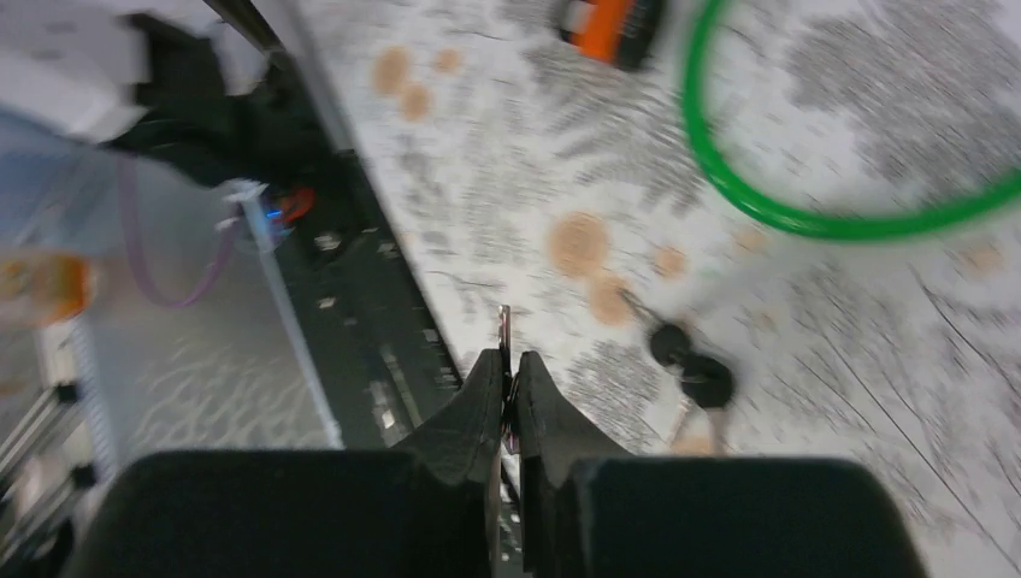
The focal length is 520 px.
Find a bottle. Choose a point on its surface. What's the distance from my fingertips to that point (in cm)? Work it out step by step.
Where the fingertips would meet: pixel (512, 359), depth ≈ 14.9 cm
Bottle: pixel (47, 277), depth ≈ 58.4 cm
Ahead = object depth - fingertip depth = 58.4 - 14.9 = 43.5 cm
Right of the fingertips ≈ -53.0 cm
Down from the fingertips ≈ -3.8 cm
Straight-line distance = √(ahead² + right² + down²) = √(43.5² + (-53.0)² + (-3.8)²) = 68.7 cm
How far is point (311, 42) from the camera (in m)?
0.45
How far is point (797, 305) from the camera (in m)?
0.26
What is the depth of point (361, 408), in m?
0.40
